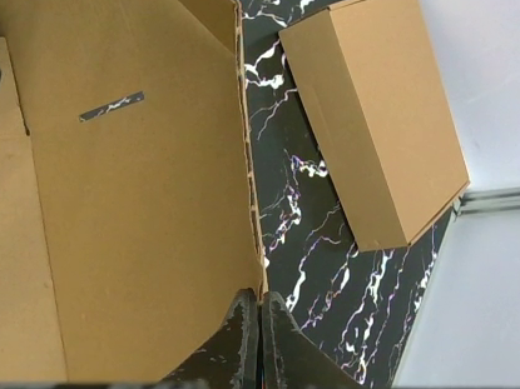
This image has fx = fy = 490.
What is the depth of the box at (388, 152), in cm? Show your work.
True size: about 25.7 cm
Endpoints: (344, 2), (415, 240)
Size in the image = sqrt((415 - 344)^2 + (240 - 2)^2) = 248 px
Depth = focal length * true size / size in the image = 490 * 25.7 / 248 = 50.8 cm
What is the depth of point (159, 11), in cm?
20.7
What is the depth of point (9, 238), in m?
0.298
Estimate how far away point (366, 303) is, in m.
0.576
